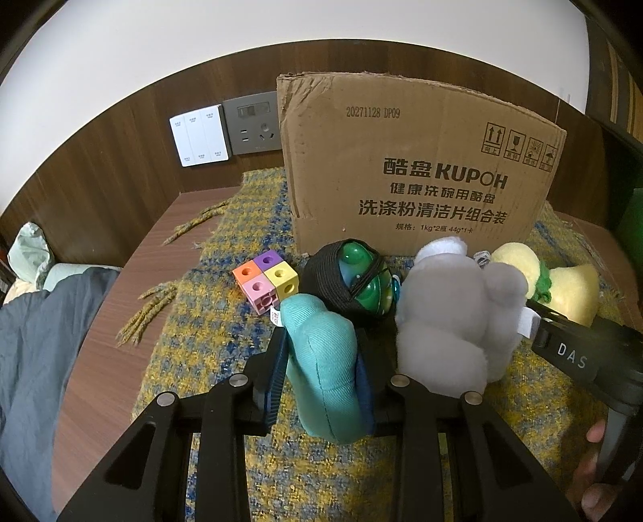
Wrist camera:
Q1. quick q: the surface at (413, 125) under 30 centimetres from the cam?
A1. Yep

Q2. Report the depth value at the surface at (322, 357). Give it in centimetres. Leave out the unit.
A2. 8.9

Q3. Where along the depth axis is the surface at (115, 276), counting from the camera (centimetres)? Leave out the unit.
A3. 46.5

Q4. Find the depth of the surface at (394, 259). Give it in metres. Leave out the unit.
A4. 0.213

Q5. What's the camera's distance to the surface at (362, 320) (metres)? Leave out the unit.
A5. 0.138

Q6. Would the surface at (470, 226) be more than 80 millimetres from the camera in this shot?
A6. Yep

